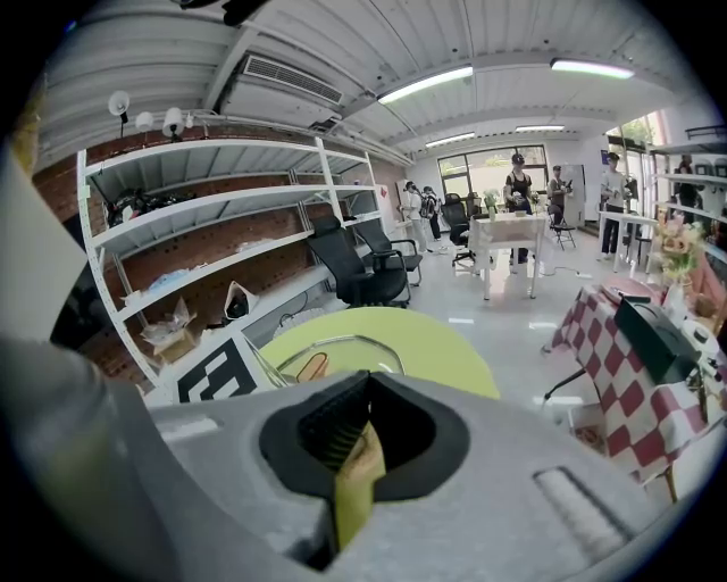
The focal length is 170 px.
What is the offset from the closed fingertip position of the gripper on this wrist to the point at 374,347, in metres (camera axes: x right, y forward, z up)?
(0.022, 0.275, -0.090)

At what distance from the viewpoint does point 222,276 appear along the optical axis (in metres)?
1.406

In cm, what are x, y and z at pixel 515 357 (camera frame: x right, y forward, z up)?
(101.8, 92.3, -50.3)

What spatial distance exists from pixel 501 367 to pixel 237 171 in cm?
282.3

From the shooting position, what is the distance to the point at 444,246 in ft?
12.767

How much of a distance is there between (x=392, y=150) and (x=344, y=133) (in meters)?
1.674

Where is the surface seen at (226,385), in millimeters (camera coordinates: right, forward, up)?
(-76, 70, -55)

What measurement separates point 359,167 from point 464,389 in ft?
10.043

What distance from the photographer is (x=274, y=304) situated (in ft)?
4.172

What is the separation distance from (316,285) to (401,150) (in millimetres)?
4711

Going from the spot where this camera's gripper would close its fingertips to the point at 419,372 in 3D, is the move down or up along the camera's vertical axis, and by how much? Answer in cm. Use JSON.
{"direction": "down", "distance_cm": 10.9}

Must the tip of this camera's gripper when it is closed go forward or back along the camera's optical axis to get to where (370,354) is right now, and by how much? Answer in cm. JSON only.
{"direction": "forward", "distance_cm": 25.9}

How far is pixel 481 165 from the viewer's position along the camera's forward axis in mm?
4005

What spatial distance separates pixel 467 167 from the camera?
4.231m

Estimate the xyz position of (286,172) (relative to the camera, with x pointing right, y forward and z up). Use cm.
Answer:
(-101.7, 182.8, 141.6)

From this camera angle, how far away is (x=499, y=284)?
69.86 inches

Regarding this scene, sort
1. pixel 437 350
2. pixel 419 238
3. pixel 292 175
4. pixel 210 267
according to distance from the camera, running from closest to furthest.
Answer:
1. pixel 437 350
2. pixel 210 267
3. pixel 292 175
4. pixel 419 238

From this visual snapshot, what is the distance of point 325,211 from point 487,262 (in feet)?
7.291

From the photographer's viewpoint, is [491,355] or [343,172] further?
[343,172]

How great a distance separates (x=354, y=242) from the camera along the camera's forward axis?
2.947 meters

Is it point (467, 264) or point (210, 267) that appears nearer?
point (210, 267)

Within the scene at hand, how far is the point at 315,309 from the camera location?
1444 millimetres

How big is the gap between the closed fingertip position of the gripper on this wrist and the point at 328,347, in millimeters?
341

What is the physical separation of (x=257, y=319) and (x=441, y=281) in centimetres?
217.2

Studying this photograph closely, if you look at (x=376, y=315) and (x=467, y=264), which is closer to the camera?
(x=376, y=315)

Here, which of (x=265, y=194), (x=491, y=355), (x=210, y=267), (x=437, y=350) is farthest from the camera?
(x=265, y=194)

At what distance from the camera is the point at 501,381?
2.704 feet
